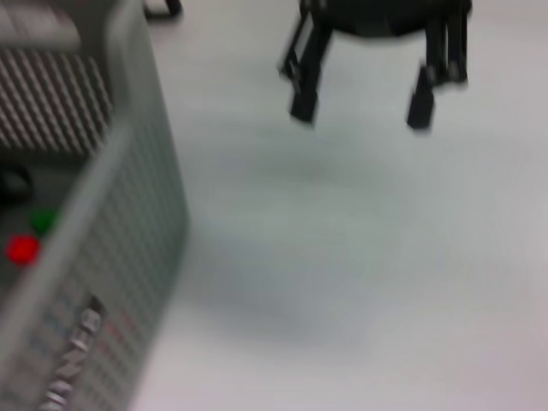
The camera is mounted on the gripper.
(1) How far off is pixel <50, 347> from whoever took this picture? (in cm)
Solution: 20.1
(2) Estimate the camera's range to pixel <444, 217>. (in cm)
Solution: 38.4
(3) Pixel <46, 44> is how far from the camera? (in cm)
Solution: 32.8
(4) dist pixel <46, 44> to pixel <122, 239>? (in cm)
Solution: 15.5
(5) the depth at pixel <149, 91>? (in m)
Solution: 0.270
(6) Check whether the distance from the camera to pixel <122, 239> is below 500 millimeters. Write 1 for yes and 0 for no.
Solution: 1
